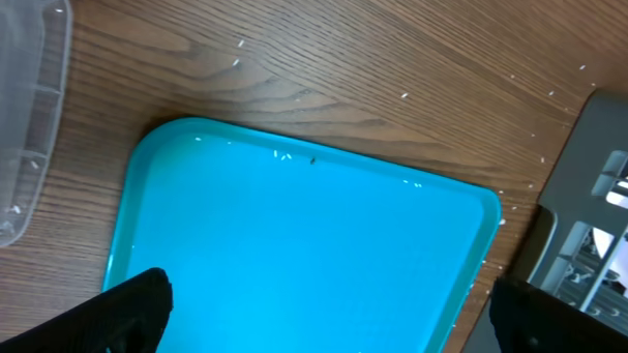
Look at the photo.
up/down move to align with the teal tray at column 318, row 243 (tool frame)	Down 148mm
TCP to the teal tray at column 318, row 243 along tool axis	203mm
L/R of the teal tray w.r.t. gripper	Left
